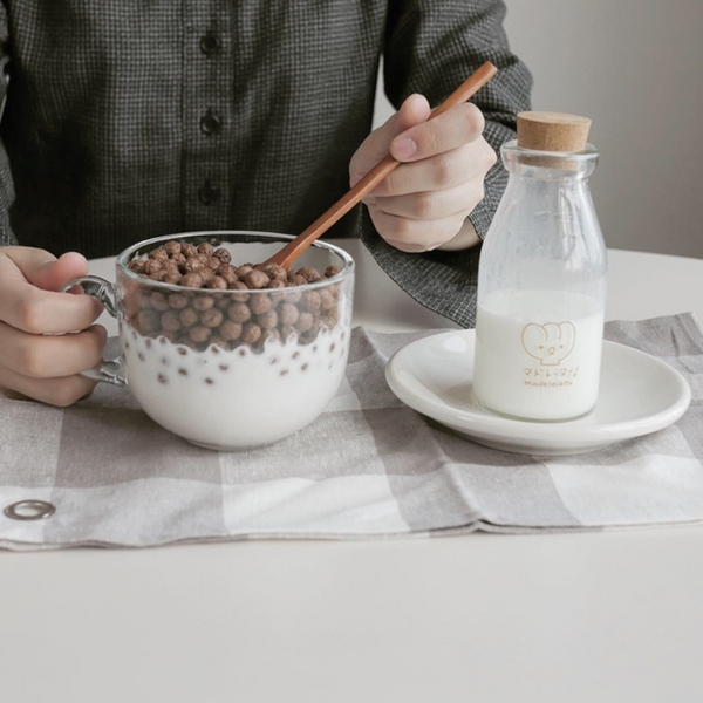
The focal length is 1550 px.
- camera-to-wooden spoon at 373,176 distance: 812 mm.
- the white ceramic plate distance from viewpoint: 726 mm.
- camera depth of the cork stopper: 707 mm.
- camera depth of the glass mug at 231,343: 697 mm.
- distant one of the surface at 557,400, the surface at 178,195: The surface at 178,195.
